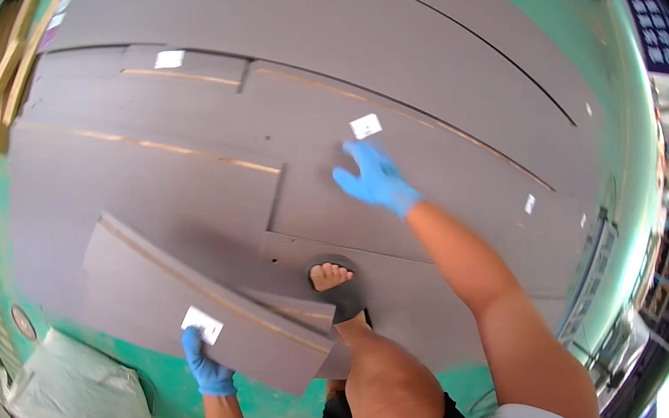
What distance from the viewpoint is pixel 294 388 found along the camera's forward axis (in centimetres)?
37.7

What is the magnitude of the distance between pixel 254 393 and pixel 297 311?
1.13 metres

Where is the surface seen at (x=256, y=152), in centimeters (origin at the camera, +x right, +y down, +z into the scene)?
(-15.8, -11.6, 52.6)

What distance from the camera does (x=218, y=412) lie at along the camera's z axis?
12.37 inches

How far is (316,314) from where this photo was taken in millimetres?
412

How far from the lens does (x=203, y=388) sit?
0.33 m

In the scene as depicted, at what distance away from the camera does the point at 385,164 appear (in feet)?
1.51

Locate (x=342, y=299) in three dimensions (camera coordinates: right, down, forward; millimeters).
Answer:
(18, 193, 549)

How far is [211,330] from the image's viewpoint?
35.6 cm

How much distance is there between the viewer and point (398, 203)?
0.42 metres

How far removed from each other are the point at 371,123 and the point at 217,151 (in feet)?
1.10

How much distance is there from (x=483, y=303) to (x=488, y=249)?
0.08 meters

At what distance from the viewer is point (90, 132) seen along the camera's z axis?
1.329ft

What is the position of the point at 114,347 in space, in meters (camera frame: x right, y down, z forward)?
(-1.154, 0.728, 0.915)

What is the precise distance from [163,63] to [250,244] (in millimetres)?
469

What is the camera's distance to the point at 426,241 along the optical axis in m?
0.39
